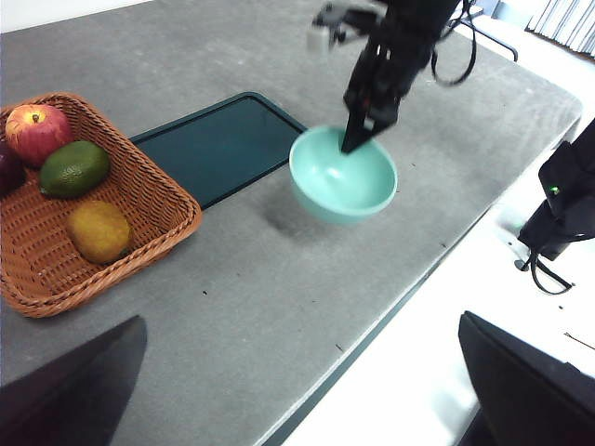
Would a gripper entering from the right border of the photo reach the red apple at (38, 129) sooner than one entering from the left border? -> no
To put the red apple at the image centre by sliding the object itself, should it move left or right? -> right
